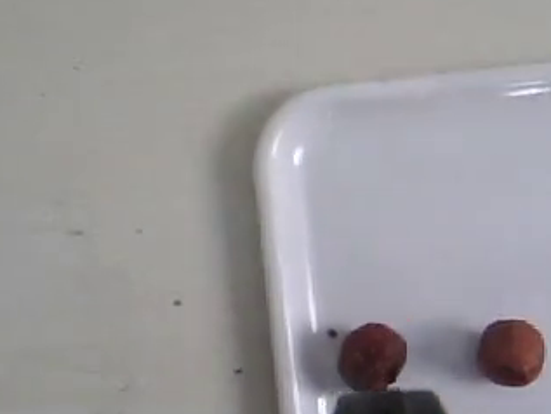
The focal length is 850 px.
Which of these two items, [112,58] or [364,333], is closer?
[364,333]

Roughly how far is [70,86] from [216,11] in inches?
2.43

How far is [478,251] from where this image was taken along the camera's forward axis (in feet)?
1.06

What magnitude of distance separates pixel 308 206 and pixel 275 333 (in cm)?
4.9

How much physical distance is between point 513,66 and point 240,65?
0.11 meters

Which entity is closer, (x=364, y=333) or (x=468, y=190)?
(x=364, y=333)

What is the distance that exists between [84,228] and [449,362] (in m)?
0.14

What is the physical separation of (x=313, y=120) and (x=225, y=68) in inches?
1.57

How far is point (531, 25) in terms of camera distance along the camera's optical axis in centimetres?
34.1

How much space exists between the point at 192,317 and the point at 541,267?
0.13 metres

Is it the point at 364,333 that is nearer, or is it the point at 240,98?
the point at 364,333

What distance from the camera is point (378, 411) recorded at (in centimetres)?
10.7

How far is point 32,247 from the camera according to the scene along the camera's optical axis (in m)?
0.32

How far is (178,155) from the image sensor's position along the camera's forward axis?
32.9cm

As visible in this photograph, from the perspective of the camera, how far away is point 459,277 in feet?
1.05

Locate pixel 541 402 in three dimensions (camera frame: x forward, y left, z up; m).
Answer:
(0.313, -0.100, -0.074)

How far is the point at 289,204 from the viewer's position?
1.057 ft

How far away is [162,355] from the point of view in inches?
12.42

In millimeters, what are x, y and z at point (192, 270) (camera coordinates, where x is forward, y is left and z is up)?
(321, 30, -23)

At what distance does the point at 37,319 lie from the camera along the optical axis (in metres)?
0.32

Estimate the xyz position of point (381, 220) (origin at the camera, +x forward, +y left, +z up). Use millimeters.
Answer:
(324, -40, -5)
